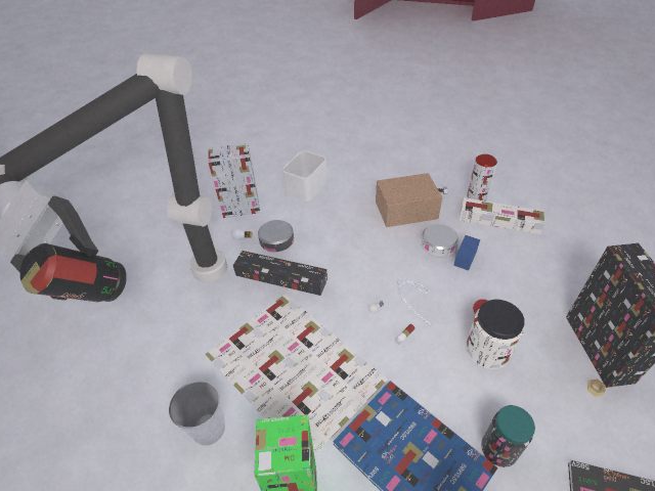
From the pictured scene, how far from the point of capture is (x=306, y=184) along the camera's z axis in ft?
3.88

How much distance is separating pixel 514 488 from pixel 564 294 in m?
0.44

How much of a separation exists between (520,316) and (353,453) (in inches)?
14.80

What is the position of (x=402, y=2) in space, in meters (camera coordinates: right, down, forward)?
(0.384, -1.240, 2.292)

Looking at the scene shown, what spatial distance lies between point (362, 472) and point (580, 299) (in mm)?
531

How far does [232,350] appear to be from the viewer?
908 mm

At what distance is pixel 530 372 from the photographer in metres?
0.85

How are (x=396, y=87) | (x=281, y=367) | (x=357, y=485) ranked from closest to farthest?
(x=357, y=485) < (x=281, y=367) < (x=396, y=87)

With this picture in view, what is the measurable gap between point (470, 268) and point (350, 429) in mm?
471

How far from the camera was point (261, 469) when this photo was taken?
0.55m

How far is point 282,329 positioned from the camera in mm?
938

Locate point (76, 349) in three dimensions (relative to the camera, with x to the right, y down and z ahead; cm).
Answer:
(-50.6, 20.9, 92.5)

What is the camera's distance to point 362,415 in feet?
2.59

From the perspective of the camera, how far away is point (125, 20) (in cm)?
220.9

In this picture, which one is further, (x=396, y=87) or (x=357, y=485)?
(x=396, y=87)

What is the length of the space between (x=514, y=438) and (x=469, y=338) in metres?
0.23

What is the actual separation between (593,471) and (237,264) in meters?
0.77

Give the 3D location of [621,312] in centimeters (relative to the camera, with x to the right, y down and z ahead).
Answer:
(50.4, 11.5, 75.8)

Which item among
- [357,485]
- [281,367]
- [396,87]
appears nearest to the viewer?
[357,485]

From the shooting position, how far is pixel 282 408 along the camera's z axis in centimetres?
82.0

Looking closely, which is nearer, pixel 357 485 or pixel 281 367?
pixel 357 485

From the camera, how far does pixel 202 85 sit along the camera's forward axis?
5.626 ft
